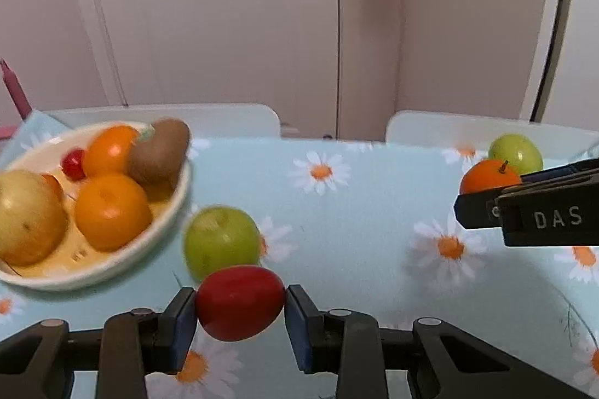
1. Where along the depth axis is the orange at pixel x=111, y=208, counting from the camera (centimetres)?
28.4 cm.
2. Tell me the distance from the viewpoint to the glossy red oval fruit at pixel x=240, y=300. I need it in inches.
5.5 in.
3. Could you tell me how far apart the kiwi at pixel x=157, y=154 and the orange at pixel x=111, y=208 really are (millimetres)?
54 mm.
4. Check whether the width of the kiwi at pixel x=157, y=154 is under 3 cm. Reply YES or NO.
NO.
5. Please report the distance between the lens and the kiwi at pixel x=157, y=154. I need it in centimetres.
30.2 cm.
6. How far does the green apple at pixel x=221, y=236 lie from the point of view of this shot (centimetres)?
25.5 cm.
